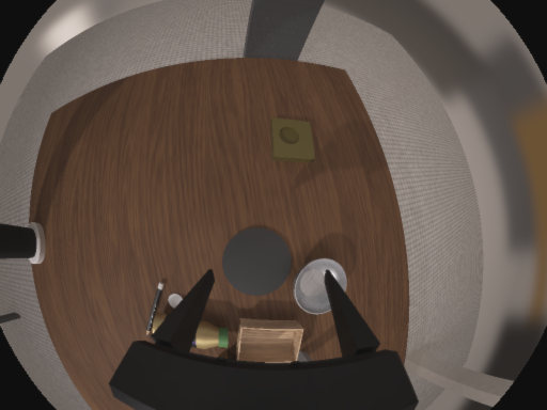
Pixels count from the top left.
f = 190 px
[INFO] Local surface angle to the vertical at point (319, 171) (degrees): 90
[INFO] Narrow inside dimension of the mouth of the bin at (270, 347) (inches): 2
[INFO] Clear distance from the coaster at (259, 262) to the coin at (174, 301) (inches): 3
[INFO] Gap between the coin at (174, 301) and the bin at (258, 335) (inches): 3
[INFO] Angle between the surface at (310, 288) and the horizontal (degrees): 0
